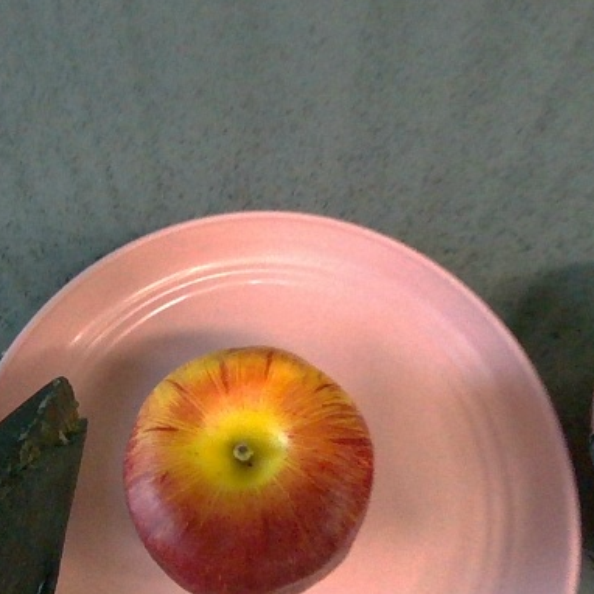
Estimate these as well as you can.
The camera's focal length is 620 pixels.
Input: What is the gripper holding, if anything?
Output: It doesn't appear to hold anything.
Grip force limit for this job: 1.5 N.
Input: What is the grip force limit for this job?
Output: 1.5 N
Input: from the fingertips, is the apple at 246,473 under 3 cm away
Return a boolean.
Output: False
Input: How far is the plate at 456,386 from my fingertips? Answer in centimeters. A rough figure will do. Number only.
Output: 15
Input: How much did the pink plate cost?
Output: The photo can't tell that.
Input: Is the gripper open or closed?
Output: It looks open.
